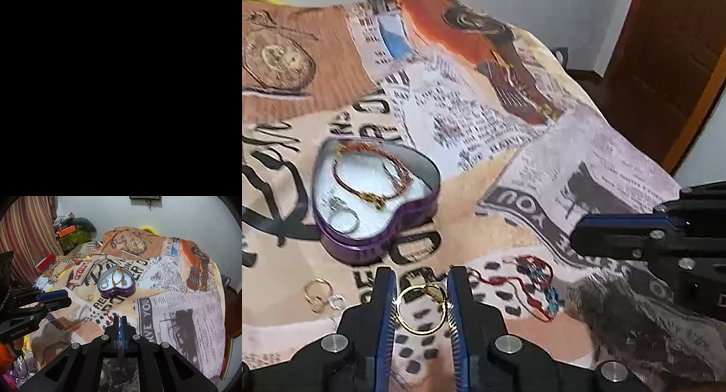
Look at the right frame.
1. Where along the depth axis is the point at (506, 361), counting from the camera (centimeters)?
approx. 8 centimeters
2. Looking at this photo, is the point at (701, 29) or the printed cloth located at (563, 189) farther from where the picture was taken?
the point at (701, 29)
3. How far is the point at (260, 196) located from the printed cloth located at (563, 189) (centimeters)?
approx. 26 centimeters
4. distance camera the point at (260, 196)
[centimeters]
approx. 23 centimeters
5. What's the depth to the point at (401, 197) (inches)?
approx. 10 inches
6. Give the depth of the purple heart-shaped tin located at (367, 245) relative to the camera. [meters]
approx. 0.22 meters
